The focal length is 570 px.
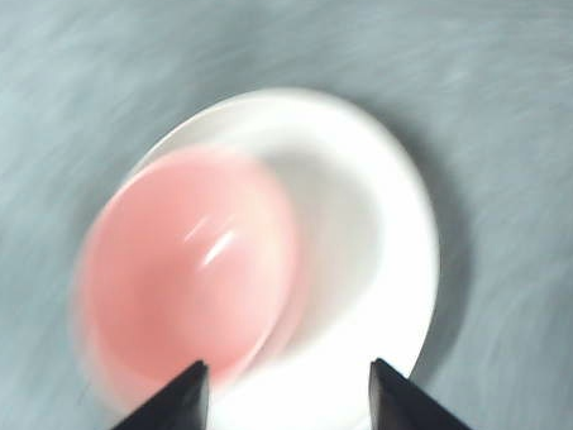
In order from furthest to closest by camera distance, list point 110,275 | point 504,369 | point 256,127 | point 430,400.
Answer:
point 256,127
point 110,275
point 504,369
point 430,400

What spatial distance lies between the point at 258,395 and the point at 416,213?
11.9 cm

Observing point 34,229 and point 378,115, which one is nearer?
point 378,115

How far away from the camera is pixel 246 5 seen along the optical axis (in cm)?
36.9

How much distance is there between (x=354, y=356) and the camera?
264 millimetres

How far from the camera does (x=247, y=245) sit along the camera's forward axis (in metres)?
0.300

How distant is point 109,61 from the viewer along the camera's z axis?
1.361ft

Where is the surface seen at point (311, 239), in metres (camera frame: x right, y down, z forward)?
(0.013, 0.013, 0.296)

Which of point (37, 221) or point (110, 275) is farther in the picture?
point (37, 221)

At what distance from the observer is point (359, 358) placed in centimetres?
26.2

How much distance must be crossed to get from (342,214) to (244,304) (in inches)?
2.71

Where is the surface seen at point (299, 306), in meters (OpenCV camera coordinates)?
(0.006, 0.046, 0.286)

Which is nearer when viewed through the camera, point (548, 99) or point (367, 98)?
point (548, 99)

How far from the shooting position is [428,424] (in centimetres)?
9.0

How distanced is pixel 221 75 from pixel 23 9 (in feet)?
0.765

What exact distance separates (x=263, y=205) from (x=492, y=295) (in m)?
0.111

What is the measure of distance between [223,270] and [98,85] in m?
0.190

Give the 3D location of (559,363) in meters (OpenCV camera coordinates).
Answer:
(0.109, 0.059, 0.227)

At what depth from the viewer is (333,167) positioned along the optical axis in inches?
11.79

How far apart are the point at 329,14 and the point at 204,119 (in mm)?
95

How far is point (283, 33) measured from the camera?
0.348m

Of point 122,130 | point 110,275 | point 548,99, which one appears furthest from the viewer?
point 122,130

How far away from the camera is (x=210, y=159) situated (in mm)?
263
